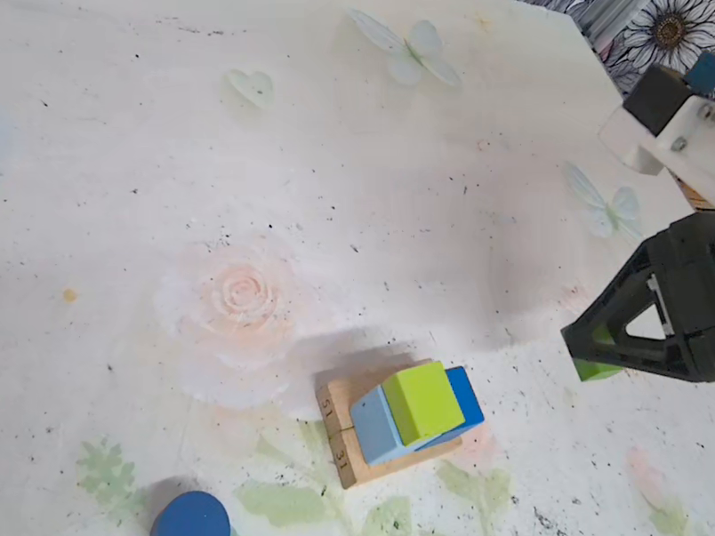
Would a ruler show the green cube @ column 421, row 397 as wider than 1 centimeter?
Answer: yes
